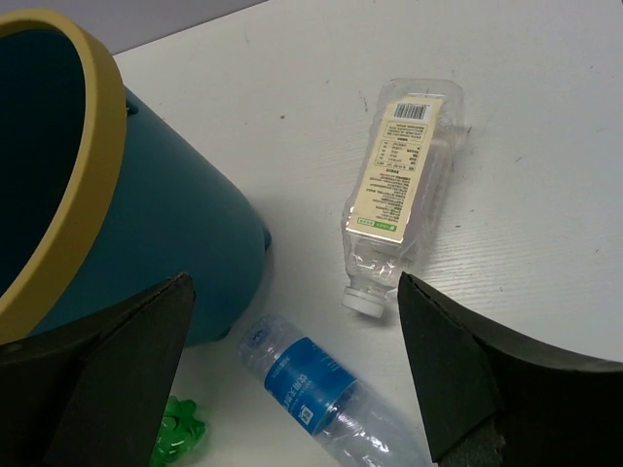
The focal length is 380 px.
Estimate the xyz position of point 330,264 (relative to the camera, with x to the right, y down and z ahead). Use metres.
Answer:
(0.021, 0.028, 0.425)

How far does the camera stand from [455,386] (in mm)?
92

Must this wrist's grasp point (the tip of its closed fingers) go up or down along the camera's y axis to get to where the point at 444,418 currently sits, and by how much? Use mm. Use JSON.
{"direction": "down", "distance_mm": 31}

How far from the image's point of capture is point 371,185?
347 mm

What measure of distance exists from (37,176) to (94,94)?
8.89 inches

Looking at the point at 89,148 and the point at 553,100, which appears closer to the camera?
the point at 89,148

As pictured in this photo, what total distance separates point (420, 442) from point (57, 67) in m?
0.441

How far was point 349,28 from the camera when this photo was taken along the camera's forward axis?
50.8cm

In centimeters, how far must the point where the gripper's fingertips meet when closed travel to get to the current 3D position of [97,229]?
12.4

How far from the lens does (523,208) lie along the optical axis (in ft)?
1.216

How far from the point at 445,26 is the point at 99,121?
16.69 inches

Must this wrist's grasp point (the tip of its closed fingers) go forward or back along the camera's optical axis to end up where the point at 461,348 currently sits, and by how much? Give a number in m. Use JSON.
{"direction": "back", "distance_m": 0.061}

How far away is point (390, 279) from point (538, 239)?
0.486 feet

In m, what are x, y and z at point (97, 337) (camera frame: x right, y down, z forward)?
(-0.048, 0.022, 0.084)

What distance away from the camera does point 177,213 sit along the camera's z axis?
0.909 ft

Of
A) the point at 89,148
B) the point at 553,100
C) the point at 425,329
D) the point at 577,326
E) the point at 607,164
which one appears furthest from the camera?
the point at 553,100

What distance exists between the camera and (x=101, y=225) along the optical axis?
0.205 metres

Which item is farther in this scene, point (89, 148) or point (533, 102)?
point (533, 102)

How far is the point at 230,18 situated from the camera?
0.597m

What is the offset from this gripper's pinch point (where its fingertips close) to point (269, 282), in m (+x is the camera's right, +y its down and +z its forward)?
(-0.043, 0.034, 0.295)

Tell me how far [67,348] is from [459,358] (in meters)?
0.085

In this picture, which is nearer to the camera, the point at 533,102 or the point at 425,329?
the point at 425,329

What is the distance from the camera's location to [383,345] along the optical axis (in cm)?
38.1

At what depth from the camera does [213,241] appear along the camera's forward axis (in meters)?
0.326

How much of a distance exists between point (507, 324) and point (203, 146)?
0.439 m

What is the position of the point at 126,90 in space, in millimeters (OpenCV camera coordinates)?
(-119, -95, 242)

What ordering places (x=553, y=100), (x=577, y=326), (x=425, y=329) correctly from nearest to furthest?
(x=425, y=329) → (x=577, y=326) → (x=553, y=100)
